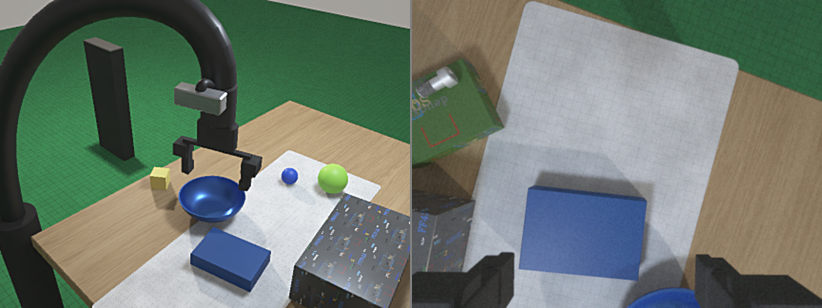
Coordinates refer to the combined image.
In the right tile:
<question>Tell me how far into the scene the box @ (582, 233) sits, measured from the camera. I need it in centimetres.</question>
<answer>Roughly 32.3 cm from the viewpoint.</answer>
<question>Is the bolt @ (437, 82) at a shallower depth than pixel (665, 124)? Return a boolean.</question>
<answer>true</answer>
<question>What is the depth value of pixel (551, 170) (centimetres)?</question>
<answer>About 35.0 cm from the camera.</answer>
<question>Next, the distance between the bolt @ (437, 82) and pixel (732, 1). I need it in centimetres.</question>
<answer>It's about 109.7 cm.</answer>
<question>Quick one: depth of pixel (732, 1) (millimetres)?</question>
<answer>Estimated at 1107 mm.</answer>
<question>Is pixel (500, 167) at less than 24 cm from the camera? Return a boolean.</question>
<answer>false</answer>
